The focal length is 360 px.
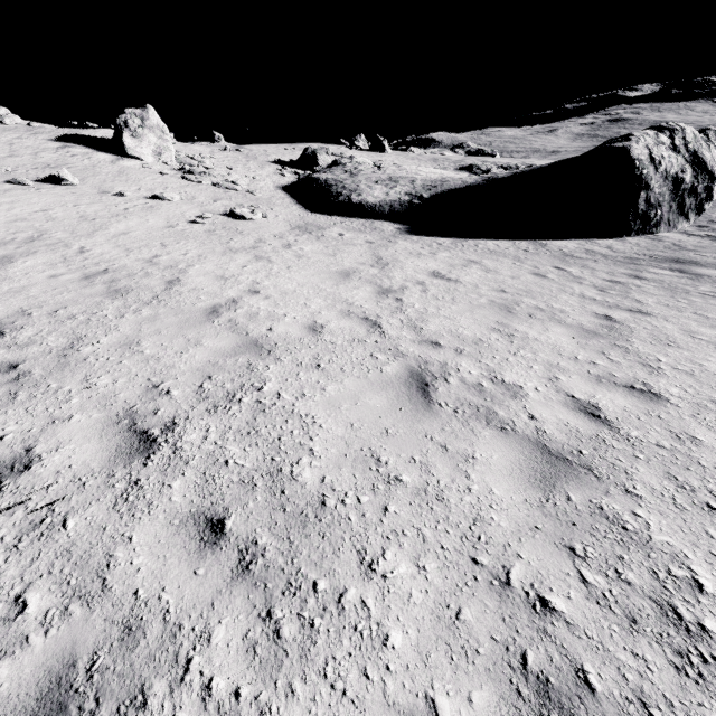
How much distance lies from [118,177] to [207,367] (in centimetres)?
1995

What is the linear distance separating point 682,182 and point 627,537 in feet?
80.1

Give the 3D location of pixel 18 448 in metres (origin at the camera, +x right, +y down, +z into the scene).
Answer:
(-3.23, 0.86, 3.40)

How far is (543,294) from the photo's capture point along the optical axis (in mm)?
8758

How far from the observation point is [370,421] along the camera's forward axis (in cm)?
386

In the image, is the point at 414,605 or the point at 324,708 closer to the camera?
the point at 324,708

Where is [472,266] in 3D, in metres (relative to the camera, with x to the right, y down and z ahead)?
(3.68, -2.93, 11.50)

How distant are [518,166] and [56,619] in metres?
41.8

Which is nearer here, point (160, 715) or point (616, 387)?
point (160, 715)

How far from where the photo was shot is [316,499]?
9.67ft

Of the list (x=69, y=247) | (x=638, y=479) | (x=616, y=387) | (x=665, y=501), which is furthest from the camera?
(x=69, y=247)

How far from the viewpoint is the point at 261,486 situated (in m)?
3.06

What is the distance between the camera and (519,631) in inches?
84.0

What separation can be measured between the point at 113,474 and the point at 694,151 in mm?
28579

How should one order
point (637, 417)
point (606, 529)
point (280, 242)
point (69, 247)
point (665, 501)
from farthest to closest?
point (280, 242) > point (69, 247) > point (637, 417) > point (665, 501) > point (606, 529)

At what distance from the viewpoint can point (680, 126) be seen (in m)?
19.3

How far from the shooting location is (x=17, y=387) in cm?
428

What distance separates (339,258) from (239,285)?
4034 millimetres

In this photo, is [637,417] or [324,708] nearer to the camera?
[324,708]

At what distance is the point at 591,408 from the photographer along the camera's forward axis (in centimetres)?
422

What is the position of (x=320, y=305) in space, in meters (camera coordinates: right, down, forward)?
(-0.76, -1.05, 7.23)

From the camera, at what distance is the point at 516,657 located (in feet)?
6.63

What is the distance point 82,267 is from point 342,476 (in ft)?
30.5
